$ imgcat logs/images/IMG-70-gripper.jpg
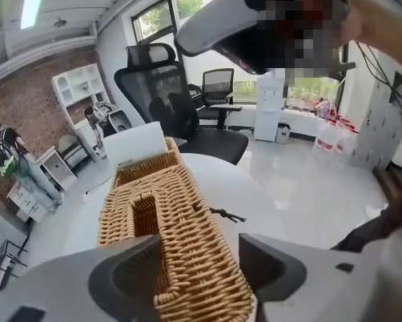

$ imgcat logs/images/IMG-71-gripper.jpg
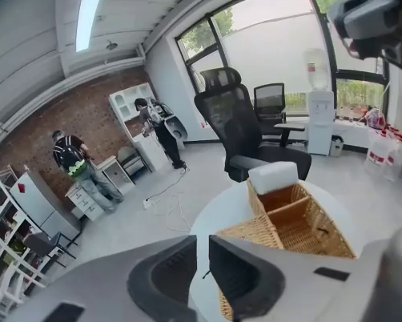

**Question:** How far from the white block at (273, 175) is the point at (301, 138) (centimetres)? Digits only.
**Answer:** 200.9

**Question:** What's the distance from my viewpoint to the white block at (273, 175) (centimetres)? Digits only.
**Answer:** 25.3

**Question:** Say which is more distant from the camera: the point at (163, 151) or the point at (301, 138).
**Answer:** point at (163, 151)

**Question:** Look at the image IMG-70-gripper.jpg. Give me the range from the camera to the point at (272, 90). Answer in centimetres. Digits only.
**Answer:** 123.5

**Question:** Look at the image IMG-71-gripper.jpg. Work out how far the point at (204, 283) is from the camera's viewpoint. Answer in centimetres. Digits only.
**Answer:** 20.7

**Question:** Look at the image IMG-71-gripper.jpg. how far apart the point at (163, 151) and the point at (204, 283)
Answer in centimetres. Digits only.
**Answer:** 280.1

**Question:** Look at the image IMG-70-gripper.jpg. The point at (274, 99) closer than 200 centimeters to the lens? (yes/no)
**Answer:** Yes

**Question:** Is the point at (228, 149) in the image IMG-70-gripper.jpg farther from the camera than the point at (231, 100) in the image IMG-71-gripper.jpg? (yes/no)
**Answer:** No

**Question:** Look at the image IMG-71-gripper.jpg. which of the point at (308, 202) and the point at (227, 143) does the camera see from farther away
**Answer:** point at (227, 143)

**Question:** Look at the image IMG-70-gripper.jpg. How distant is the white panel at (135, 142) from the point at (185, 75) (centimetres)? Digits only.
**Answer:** 92.2

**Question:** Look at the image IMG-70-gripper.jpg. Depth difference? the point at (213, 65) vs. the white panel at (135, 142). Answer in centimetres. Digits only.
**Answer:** 165.4

